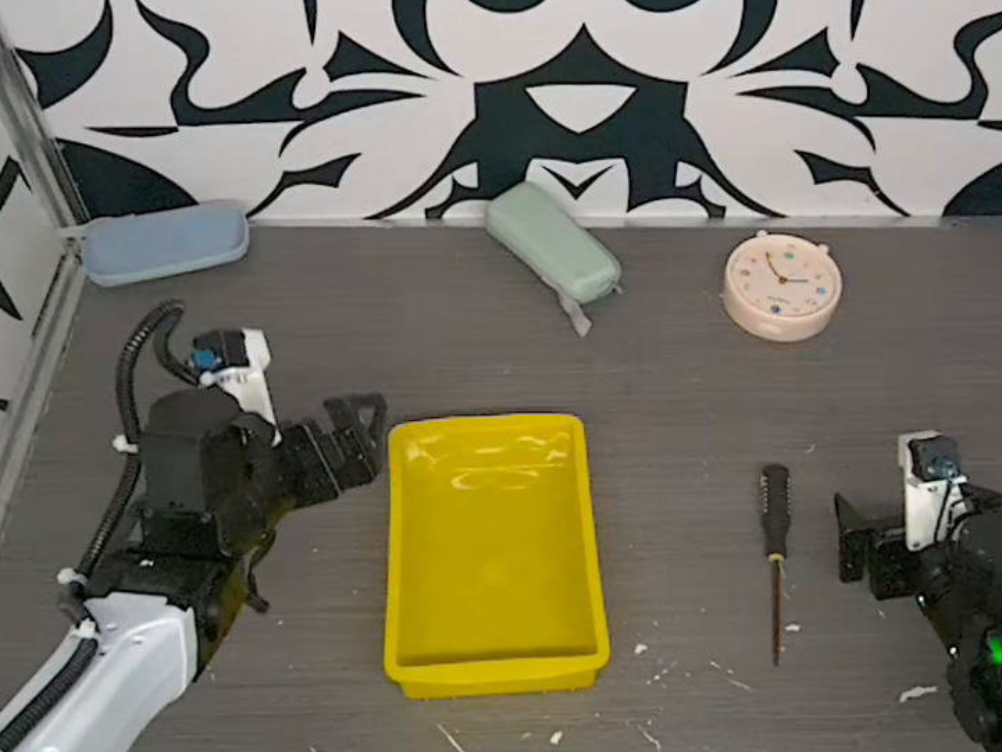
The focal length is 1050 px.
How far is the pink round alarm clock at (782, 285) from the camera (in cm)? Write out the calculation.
True size ~ 13.6 cm
Opposite edges: (719, 285), (844, 285)
Apparent size = 844 - 719 = 125 px
Depth = focal length * true size / apparent size = 1050 * 13.6 / 125 = 114.2 cm
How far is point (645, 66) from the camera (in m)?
1.124
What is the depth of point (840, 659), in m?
0.906
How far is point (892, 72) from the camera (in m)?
1.131
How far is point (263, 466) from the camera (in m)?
0.752
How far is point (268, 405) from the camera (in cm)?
77.5
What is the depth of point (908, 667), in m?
0.902
